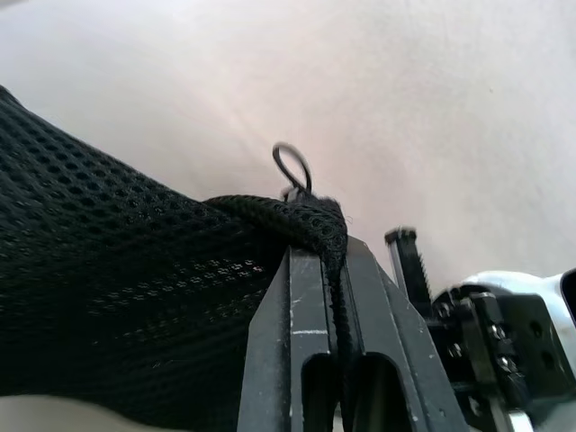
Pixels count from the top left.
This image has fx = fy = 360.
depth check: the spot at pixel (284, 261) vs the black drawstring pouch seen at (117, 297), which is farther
the black drawstring pouch seen at (117, 297)
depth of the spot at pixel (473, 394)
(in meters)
roughly 0.118 m
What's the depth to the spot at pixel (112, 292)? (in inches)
roughly 3.8 in
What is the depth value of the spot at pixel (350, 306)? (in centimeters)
roughly 6.4 cm
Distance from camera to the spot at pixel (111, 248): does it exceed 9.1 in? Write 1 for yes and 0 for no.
0
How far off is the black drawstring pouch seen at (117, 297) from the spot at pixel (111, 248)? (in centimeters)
roughly 1.5 cm
